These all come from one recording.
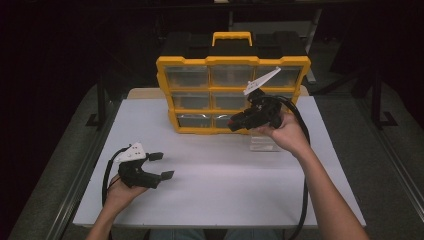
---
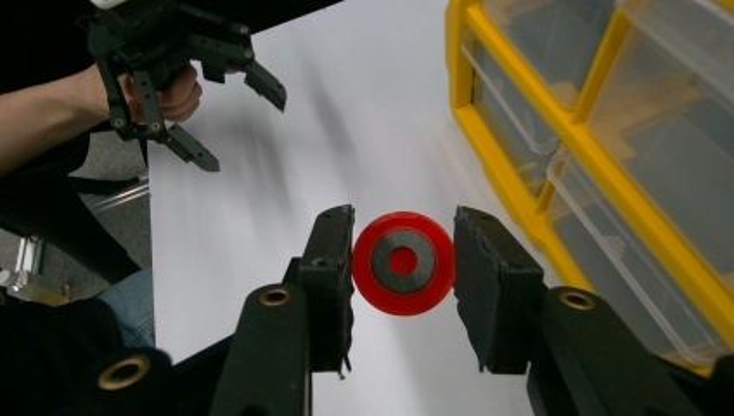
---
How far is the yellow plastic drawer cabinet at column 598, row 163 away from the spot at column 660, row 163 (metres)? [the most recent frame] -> Estimated: 0.030 m.
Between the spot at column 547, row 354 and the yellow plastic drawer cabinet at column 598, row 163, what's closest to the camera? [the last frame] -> The nearer one is the spot at column 547, row 354.
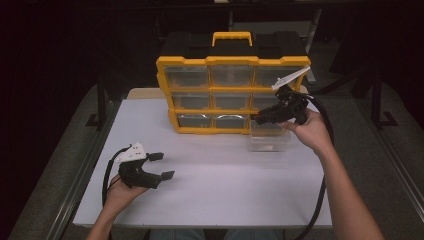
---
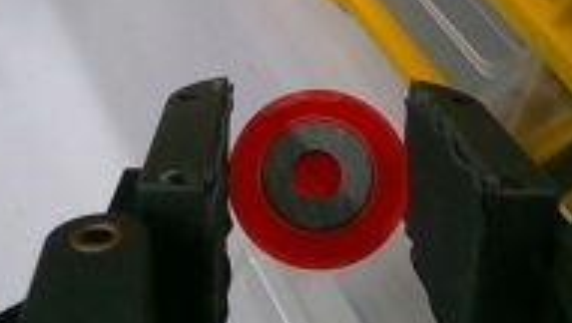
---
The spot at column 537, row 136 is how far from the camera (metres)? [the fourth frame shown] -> About 0.241 m.
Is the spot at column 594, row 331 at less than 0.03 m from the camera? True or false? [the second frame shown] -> false
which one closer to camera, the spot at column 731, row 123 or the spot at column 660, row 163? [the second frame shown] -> the spot at column 731, row 123
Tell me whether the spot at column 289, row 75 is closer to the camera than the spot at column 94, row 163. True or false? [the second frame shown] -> true
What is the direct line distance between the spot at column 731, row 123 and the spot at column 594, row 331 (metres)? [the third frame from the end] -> approx 0.115 m
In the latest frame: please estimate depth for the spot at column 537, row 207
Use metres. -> About 0.074 m from the camera.
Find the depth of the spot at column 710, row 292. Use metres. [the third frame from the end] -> 0.146 m.
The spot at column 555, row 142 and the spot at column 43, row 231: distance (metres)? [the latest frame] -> 0.217 m or so.
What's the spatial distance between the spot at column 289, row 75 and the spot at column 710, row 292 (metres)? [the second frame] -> Estimated: 0.416 m.
